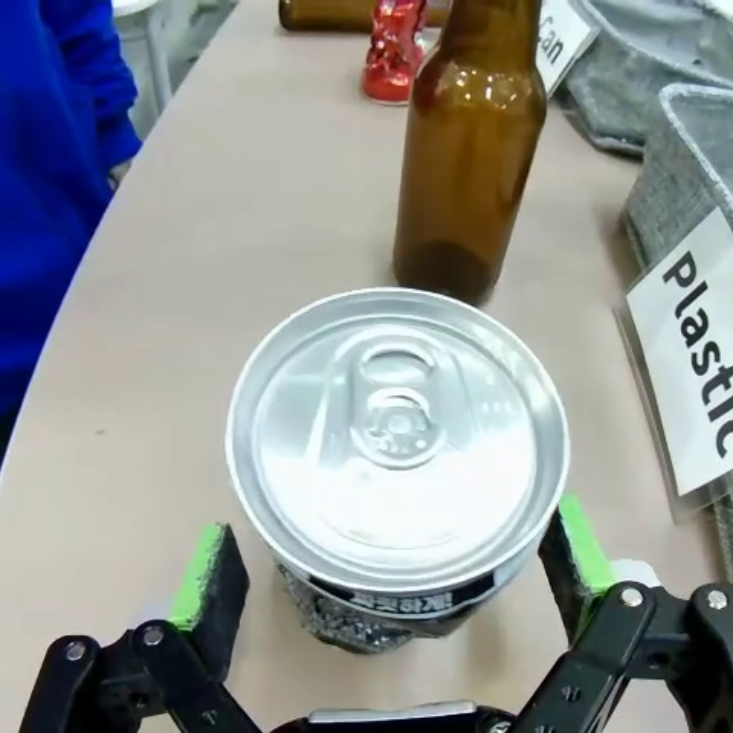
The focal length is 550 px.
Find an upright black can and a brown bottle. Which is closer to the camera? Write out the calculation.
Upright black can: pixel (399, 443), depth ≈ 8.4 cm
Brown bottle: pixel (469, 153), depth ≈ 19.1 cm
Comparison: 8.4 < 19.1
Closer to the camera: upright black can
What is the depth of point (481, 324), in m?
0.096
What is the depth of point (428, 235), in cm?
23.1
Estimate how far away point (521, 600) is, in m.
0.188
